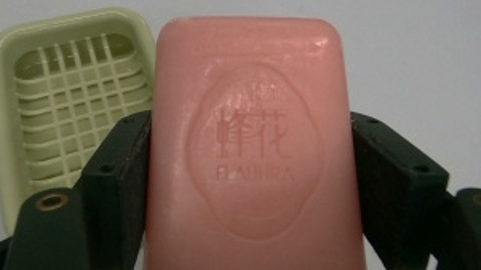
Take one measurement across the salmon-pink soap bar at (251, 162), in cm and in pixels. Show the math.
Actual size ~ 4.9 cm
Endpoints: (151, 162), (353, 162)
Size in pixels = 353 - 151 = 202 px
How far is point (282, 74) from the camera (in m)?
0.086
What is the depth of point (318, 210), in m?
0.079
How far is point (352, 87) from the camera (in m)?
0.225
